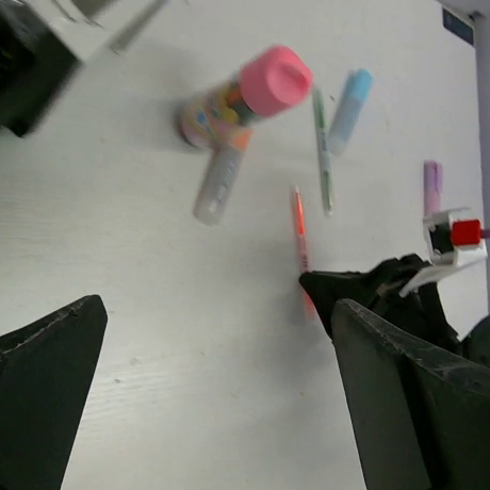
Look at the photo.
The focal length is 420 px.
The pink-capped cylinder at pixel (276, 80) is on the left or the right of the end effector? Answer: right
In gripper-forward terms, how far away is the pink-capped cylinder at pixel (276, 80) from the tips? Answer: 7.4 inches
